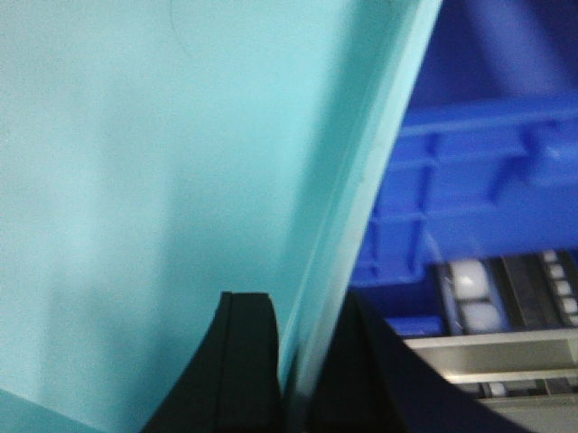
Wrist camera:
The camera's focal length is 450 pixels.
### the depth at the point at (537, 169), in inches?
9.7 in

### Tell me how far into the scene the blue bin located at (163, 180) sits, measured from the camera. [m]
0.185 m

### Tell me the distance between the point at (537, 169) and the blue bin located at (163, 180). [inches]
7.8 in

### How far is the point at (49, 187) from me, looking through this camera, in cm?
18.5 cm

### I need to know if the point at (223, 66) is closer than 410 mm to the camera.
Yes

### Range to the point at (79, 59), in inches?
7.0 in

